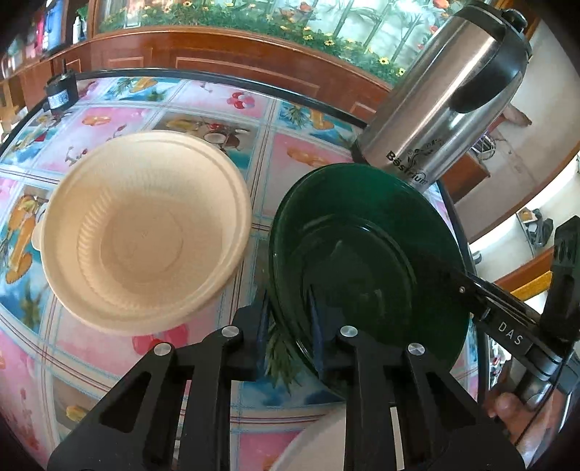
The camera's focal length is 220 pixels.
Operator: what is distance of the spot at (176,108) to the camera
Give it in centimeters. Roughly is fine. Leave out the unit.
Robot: 22
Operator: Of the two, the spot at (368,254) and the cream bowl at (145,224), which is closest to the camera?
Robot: cream bowl at (145,224)
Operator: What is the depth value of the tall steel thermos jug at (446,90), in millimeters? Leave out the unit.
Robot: 145
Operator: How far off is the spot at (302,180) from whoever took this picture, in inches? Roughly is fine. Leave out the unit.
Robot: 5
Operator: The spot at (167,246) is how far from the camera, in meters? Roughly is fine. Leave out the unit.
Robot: 0.15
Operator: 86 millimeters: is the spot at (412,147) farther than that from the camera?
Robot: Yes.
